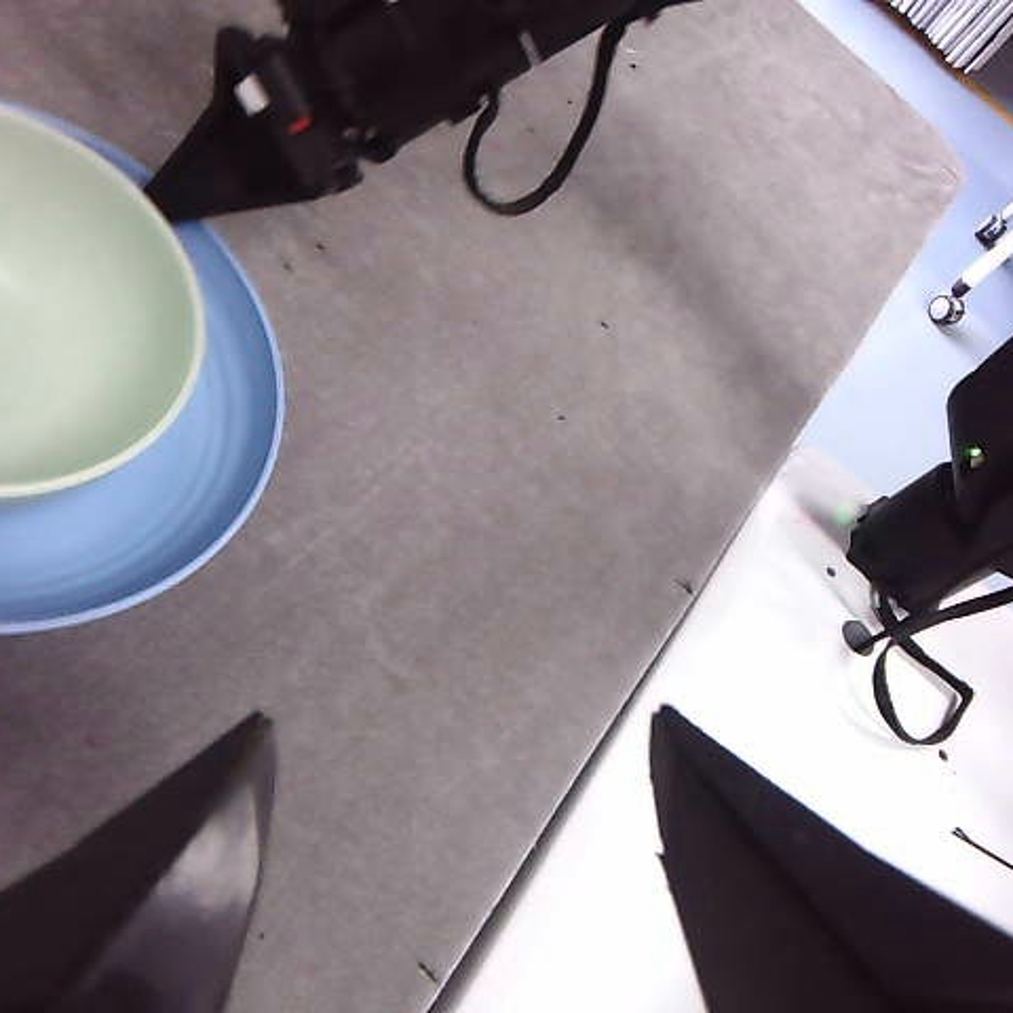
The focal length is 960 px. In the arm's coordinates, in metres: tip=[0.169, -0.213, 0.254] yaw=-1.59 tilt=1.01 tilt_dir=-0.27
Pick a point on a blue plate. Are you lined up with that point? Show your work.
Blue plate: pixel (72, 558)
Spot straight below the gripper: (203, 1004)
Offset right in the image ≈ -0.067 m
Offset up in the image ≈ 0.125 m
Image right, in the arm's axes = (cos(yaw), sin(yaw)) = (cos(-1.59), sin(-1.59)) = (-0.019, -1.000)
Image up, in the arm's axes = (-sin(yaw), cos(yaw)) = (1.000, -0.019)
Move = offset right * image right + offset up * image up = -0.067 * (-0.019, -1.000) + 0.125 * (1.000, -0.019) = (0.126, 0.065) m
Goal = tip + move = (0.169, -0.213) + (0.126, 0.065) = (0.295, -0.148) m
Length of the move = sqrt(0.126^2 + 0.065^2) = 0.142 m
Lined up (within 0.02 m)? 0.142 >= 0.02, so no
